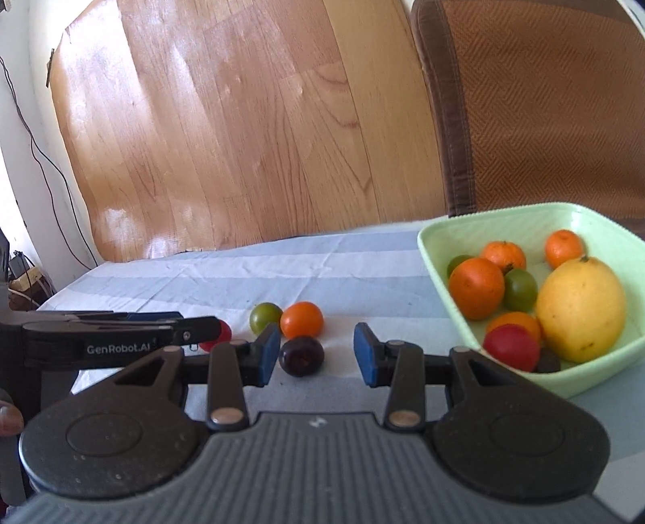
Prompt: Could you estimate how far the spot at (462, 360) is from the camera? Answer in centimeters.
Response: Somewhere near 7.7 cm.

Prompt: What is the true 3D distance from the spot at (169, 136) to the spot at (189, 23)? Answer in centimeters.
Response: Approximately 19.2 cm.

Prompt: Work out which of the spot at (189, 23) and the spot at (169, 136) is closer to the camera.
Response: Pretty sure it's the spot at (189, 23).

